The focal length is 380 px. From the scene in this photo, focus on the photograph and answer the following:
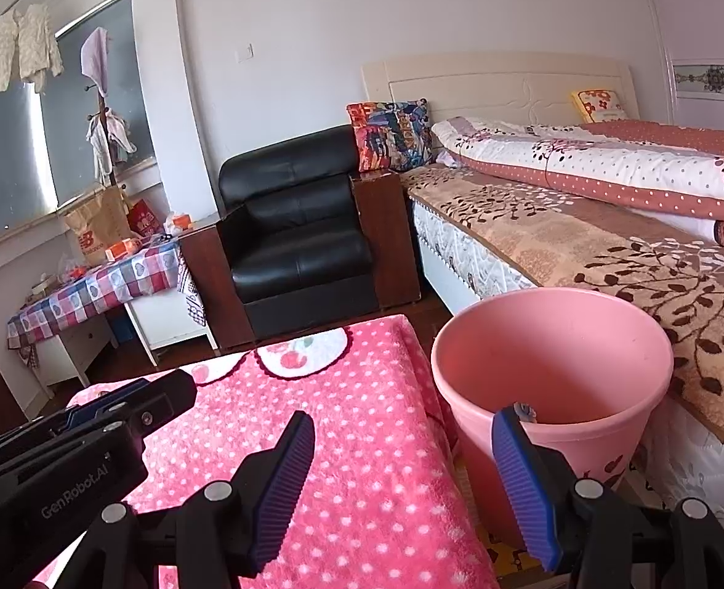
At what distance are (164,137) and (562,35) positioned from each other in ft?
7.93

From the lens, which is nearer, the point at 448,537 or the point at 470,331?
the point at 448,537

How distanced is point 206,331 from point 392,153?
1177 mm

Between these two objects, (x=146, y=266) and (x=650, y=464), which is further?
(x=146, y=266)

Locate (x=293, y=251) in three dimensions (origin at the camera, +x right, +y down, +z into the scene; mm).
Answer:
(-271, -169, 1473)

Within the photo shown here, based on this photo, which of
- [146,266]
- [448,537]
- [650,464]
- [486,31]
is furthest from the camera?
[486,31]

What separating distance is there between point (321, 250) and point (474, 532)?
51.89 inches

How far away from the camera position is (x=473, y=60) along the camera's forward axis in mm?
1732

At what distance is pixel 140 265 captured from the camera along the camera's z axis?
142.4 cm

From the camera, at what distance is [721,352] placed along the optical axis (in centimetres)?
23.2

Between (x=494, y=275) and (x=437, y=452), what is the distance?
22.21 inches

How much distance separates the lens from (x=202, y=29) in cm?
164.6

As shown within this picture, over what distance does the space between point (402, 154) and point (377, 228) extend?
0.53 meters

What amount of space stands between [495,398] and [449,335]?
130 mm

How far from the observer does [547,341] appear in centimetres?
40.1

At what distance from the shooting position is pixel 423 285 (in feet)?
5.16

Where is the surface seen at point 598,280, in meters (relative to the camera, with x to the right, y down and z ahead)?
(0.309, -0.023, 0.430)

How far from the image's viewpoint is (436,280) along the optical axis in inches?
54.01

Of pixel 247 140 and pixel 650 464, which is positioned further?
pixel 247 140

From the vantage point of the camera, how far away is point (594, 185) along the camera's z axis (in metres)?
0.67

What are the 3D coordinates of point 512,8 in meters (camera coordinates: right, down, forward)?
(0.823, -1.741, 1.663)

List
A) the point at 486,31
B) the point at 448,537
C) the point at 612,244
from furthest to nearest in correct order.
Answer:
1. the point at 486,31
2. the point at 612,244
3. the point at 448,537

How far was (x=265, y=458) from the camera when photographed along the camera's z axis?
89 mm
